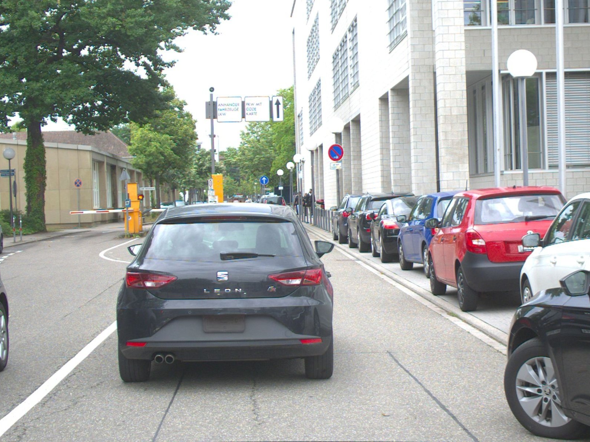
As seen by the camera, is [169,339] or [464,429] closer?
[464,429]

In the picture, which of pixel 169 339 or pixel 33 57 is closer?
pixel 169 339

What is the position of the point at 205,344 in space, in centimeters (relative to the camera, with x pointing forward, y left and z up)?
(921, 65, -89)

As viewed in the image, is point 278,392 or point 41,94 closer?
point 278,392

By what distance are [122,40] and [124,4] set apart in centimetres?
1280

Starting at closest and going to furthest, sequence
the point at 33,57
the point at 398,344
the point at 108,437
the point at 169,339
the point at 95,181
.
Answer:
the point at 108,437, the point at 169,339, the point at 398,344, the point at 33,57, the point at 95,181

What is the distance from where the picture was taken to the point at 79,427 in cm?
812

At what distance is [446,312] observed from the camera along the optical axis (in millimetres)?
15744

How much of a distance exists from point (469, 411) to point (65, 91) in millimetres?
49286

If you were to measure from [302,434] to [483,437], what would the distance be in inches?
44.3

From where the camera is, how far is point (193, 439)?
768cm

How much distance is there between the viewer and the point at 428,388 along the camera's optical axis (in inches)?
382

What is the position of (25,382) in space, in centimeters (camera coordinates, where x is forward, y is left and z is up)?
(1006, 214, -128)

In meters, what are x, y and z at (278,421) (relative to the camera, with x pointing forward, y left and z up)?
(8.40, 0.11, -1.33)

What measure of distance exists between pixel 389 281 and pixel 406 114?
845 inches

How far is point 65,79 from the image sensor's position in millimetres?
56826

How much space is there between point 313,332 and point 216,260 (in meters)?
0.89

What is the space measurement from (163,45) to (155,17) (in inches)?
85.1

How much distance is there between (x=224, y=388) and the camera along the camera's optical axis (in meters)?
9.73

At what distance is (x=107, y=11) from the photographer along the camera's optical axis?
54.0m

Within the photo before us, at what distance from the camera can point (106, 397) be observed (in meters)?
9.23

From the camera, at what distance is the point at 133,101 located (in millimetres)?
61763

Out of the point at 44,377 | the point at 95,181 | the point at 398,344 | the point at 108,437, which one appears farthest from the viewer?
the point at 95,181
